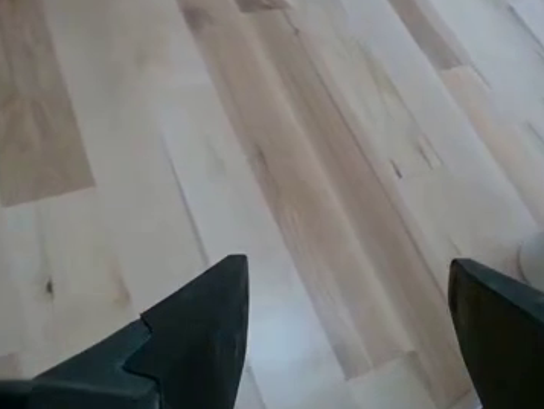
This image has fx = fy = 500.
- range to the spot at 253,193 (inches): 11.7
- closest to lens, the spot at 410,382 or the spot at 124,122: spot at 410,382
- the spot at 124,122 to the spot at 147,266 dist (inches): 3.6
